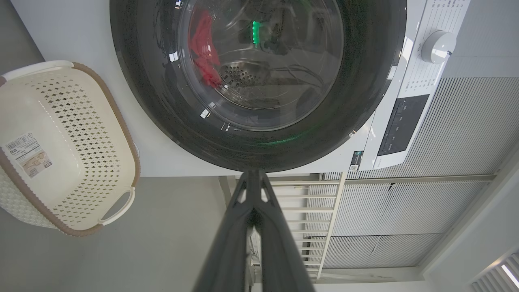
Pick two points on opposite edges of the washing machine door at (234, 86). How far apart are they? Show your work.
True size ≈ 47.3 cm
Edge pixels: (129, 86), (387, 86)
Apparent size = 387 - 129 = 258 px
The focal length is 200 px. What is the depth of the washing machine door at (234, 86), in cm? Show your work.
Depth = focal length · true size / apparent size = 200 · 47.3 / 258 = 36.7 cm
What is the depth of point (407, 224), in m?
2.32
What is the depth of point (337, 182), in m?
1.79
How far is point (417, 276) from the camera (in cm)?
297.4
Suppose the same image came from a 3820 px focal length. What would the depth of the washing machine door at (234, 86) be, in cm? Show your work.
Depth = focal length · true size / apparent size = 3820 · 47.3 / 258 = 700.3 cm
